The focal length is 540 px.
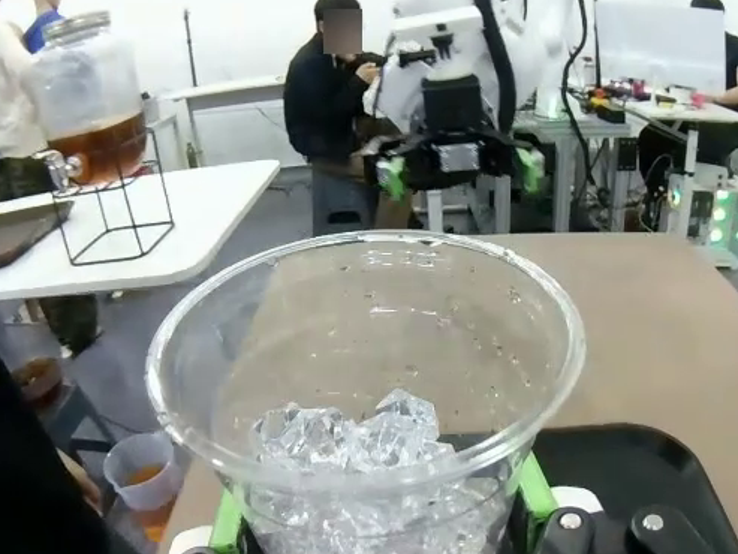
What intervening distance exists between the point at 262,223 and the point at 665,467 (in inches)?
130.61

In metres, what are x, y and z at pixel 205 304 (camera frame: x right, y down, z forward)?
(-0.040, 0.006, 0.129)

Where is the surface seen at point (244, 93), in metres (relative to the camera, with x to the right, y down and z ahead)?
(-0.801, -1.195, 3.304)

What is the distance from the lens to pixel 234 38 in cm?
347.9

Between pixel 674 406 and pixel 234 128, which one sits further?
pixel 234 128

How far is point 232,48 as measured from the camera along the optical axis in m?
3.51

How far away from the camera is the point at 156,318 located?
2.42m

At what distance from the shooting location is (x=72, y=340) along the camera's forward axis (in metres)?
2.15

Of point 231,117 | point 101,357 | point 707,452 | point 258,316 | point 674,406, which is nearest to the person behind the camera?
point 258,316

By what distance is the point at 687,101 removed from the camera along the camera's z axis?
2.12 meters

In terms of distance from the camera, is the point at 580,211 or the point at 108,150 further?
the point at 580,211

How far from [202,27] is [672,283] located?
145.10 inches

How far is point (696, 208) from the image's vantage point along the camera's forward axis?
2337mm

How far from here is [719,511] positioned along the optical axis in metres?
0.29

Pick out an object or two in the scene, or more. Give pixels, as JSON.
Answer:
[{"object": "ice", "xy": [357, 448]}]

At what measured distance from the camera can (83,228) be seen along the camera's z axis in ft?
3.02

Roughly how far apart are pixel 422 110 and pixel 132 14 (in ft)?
12.39

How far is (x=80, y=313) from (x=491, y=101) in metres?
2.18
